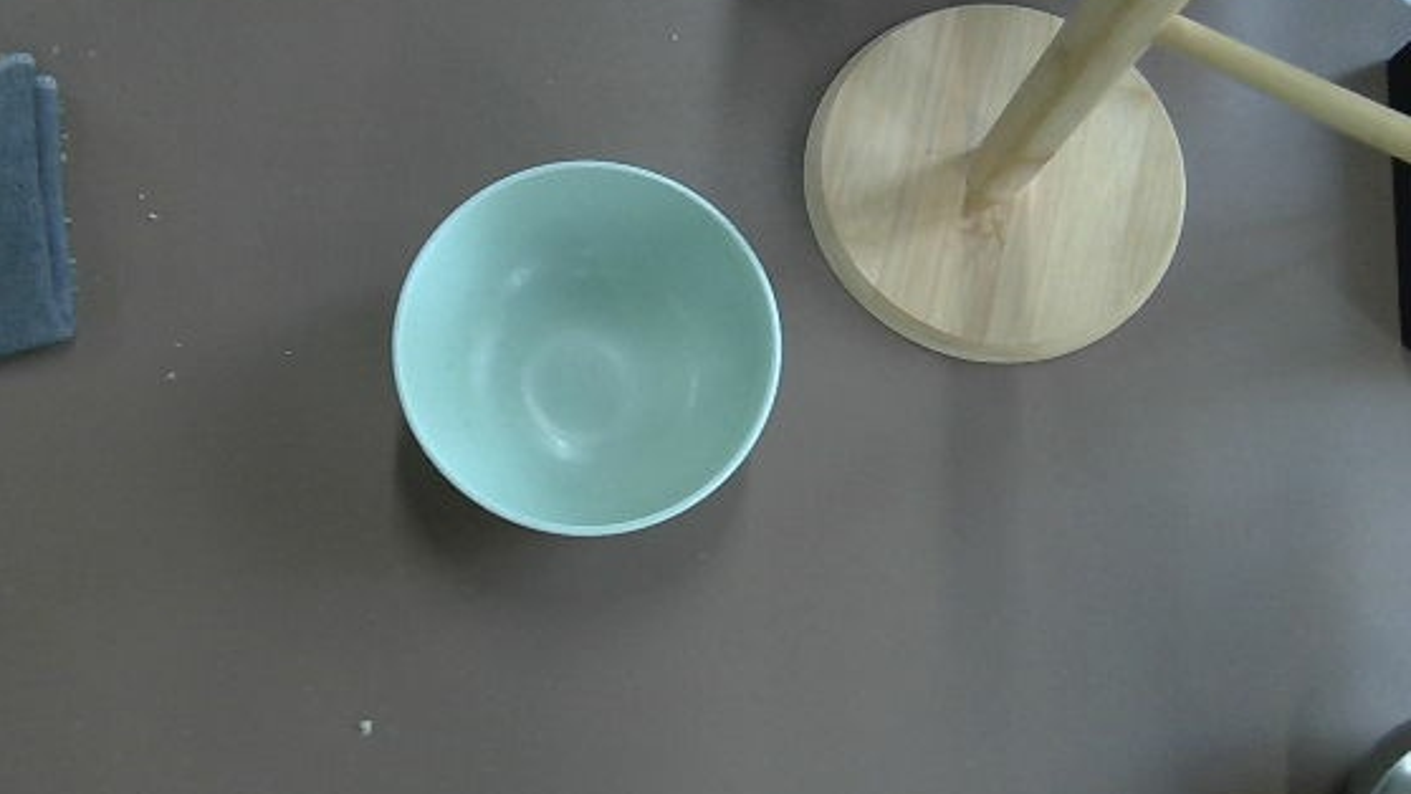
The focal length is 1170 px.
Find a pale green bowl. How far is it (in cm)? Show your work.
Position in the image: (587, 329)
Edge pixels: (393, 348), (780, 348)
Size in the image = 780 − 393 = 387 px
Actual size ≈ 13.4 cm
Depth = focal length × actual size / size in the image = 1170 × 13.4 / 387 = 40.5 cm
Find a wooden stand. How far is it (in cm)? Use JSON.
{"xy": [992, 160], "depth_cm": 43.4}
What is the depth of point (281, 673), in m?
0.438
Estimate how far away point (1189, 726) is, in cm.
42.9
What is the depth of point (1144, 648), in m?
0.435
